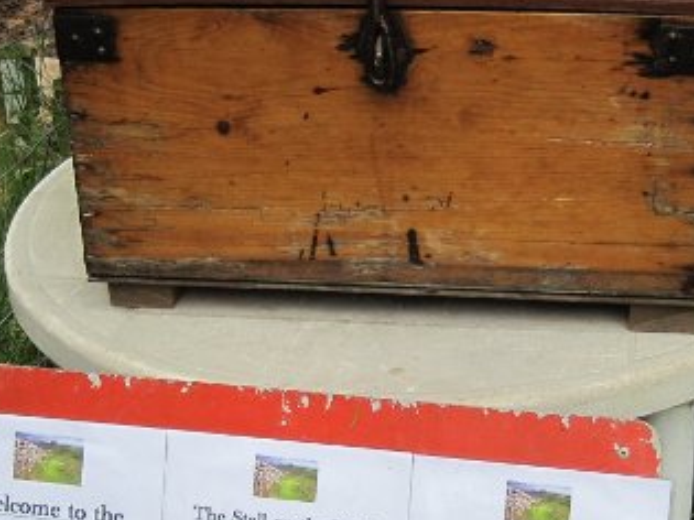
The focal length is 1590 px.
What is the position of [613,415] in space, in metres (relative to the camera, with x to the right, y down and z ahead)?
(0.32, 0.19, 1.92)

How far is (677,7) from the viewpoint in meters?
1.79

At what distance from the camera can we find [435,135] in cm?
193

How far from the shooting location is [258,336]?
209 cm

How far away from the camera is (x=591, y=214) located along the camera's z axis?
1927 mm

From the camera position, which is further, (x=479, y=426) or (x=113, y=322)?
(x=113, y=322)

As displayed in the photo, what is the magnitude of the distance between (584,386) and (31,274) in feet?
2.76

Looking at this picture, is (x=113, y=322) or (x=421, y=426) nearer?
(x=421, y=426)

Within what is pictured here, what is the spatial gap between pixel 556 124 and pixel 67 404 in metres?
0.66

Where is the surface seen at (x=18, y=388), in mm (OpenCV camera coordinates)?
(-385, 152, 1896)

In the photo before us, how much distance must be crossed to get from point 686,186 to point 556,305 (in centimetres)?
27

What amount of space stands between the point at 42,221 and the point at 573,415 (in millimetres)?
993

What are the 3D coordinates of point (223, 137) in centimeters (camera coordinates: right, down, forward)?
(-15, -15, 199)

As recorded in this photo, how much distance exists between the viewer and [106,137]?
2.03 metres

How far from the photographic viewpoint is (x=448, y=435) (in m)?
1.79

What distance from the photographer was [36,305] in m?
2.20

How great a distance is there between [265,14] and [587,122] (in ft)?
1.31

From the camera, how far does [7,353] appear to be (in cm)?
317

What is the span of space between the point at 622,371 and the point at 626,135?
0.29 m

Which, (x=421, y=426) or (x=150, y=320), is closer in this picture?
(x=421, y=426)

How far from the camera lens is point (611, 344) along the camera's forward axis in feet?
6.51
